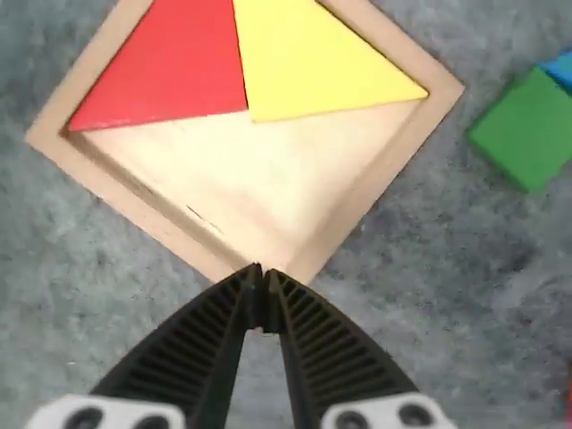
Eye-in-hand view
Hey, which is nearer the camera, the spot at (x=445, y=382) or the spot at (x=221, y=19)? Going with the spot at (x=221, y=19).
If I'm looking through this camera, how far away is the red triangle near (x=171, y=67)? Around 15.6 centimetres.
The spot at (x=186, y=146) is how far from the tray near (x=224, y=191)? 2.4 centimetres or so.
how far is it the spot at (x=221, y=19) to the spot at (x=479, y=315) They're about 16.1 centimetres apart.
how about the tray near (x=224, y=191), is it farther than 20 centimetres from the camera
Yes or no? No.
Guess how far the spot at (x=340, y=323) is from the lens. The spot at (x=340, y=323) sits about 10.1 centimetres away.
